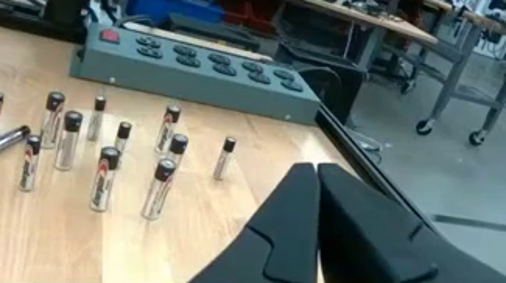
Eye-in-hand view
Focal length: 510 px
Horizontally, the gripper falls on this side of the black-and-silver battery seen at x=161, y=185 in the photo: right
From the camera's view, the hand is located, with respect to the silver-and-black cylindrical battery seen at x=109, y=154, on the right.
